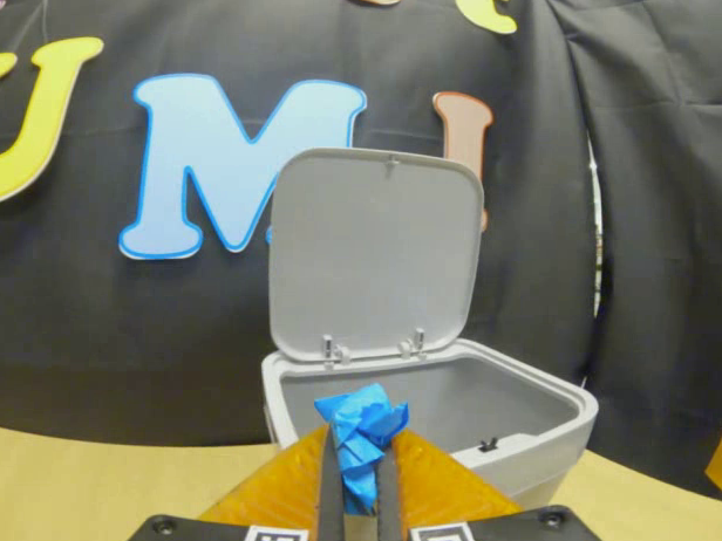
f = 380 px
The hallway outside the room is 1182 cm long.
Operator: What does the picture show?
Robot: A gripper holds a crumpled blue piece of material in front of a grey bin with its lid up, with colourful letters on a black curtain behind.
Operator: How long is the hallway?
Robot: 1182 cm
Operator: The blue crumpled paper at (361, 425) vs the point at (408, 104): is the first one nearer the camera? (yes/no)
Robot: yes
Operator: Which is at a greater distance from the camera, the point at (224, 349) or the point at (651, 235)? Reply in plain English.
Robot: My answer is the point at (651, 235).
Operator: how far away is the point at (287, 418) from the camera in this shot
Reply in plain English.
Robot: Maybe 22.5 cm.
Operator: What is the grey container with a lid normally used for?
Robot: Holding trash or other items
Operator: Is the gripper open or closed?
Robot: Closed on an object
